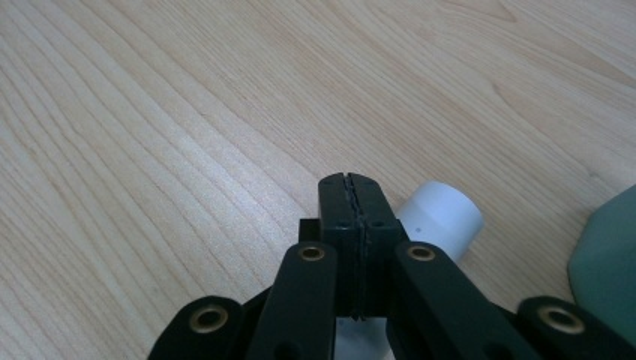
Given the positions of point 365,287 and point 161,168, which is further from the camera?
point 161,168

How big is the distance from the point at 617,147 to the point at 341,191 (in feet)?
0.45

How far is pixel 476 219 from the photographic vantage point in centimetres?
9.5

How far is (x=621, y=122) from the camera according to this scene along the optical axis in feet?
0.49

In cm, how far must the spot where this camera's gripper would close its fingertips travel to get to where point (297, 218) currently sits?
2.4

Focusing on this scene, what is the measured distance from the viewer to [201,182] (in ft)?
0.44

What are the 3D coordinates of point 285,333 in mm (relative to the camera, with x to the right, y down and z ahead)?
(-5, 24, 50)

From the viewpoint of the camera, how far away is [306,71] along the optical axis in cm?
16.1

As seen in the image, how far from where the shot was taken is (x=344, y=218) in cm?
8.2

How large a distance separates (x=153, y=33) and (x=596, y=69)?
229 millimetres

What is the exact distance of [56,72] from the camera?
0.16m

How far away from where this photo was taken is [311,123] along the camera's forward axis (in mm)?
147

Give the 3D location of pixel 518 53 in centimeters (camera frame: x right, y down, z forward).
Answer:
(10.4, -6.6, 16.8)

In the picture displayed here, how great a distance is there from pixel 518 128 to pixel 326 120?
8.7 cm

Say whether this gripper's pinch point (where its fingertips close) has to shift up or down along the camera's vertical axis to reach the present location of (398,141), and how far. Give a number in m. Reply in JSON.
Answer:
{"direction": "up", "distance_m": 0.023}

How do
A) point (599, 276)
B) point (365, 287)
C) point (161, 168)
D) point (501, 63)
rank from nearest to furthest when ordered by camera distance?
point (365, 287) → point (599, 276) → point (161, 168) → point (501, 63)

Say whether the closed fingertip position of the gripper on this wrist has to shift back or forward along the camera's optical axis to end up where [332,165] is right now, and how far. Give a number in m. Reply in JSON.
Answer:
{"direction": "forward", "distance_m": 0.026}

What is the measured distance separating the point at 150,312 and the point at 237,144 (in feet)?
0.24

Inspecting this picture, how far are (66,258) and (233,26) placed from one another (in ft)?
0.44

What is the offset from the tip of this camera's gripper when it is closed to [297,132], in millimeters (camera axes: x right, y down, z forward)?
(-18, -27, 33)

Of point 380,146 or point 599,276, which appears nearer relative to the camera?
point 599,276

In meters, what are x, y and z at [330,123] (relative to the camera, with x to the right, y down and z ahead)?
(0.006, -0.025, 0.147)

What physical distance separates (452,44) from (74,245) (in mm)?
195

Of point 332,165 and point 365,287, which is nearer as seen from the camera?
point 365,287

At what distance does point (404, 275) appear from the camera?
65 millimetres

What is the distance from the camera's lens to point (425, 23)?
17.7cm

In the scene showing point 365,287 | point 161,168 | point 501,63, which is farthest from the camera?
point 501,63
